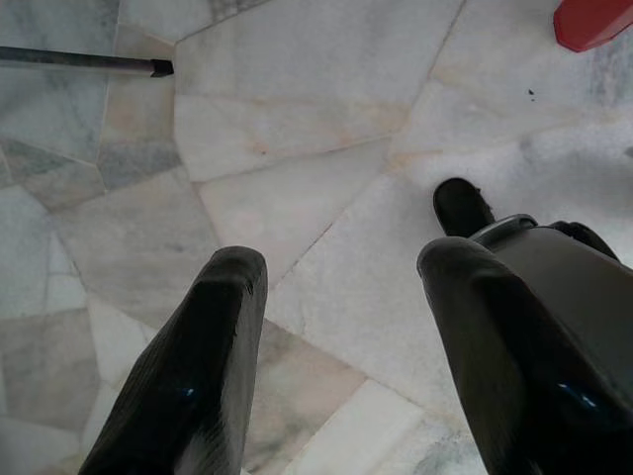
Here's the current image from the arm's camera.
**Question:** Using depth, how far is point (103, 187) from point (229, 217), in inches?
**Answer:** about 10.2 inches

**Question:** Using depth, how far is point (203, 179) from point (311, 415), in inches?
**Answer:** about 18.2 inches

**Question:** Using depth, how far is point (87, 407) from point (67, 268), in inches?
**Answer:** about 12.0 inches

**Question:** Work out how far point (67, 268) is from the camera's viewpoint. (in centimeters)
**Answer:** about 80.5 centimeters

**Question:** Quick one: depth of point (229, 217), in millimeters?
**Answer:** about 700 millimeters

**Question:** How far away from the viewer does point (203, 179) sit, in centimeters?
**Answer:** about 69.9 centimeters

